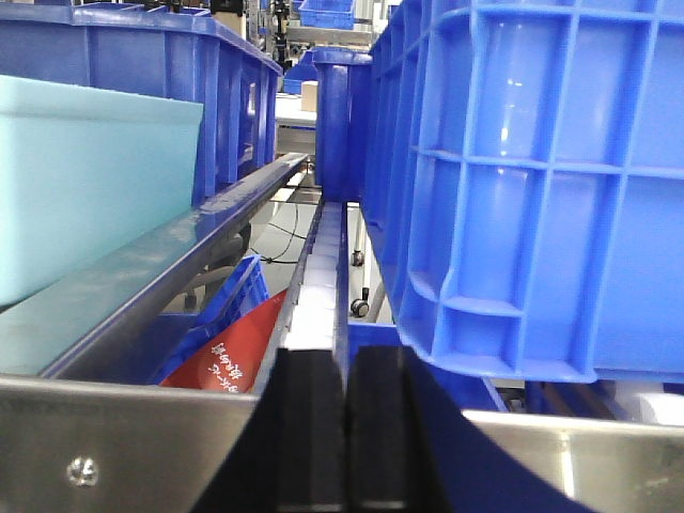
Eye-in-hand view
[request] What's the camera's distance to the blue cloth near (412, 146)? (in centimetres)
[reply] There isn't a blue cloth in this view.
[request] So how far away from us is the big ribbed dark blue crate near (534, 192) in this picture? (in centimetres)
[reply] Approx. 19.5 cm.
